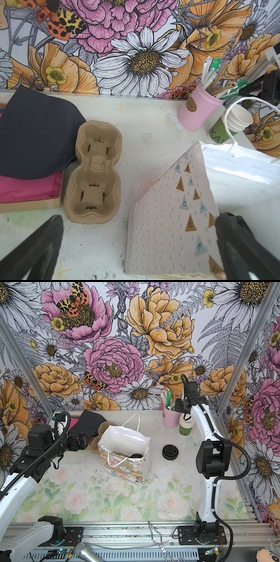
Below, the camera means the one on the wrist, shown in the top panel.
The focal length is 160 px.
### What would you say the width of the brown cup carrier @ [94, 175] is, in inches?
3.7 in

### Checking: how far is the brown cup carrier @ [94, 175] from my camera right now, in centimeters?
33.8 cm

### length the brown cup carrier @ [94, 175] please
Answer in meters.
0.216 m

